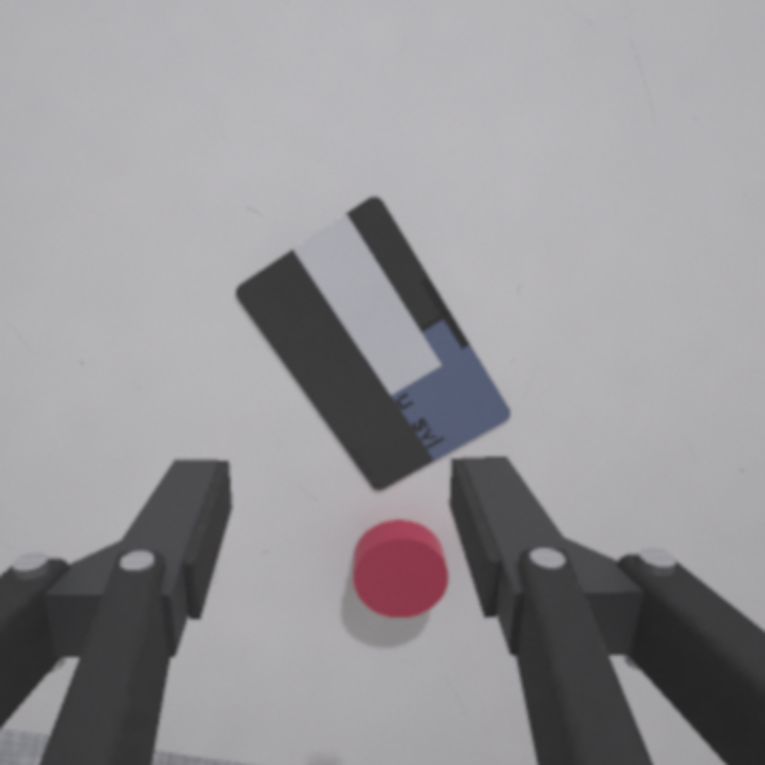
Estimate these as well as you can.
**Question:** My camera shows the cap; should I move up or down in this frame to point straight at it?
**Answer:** down

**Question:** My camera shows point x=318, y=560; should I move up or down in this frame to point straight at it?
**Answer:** down

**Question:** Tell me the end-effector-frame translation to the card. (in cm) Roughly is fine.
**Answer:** right 1cm, up 0cm, forward 9cm

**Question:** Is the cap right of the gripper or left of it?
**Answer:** right

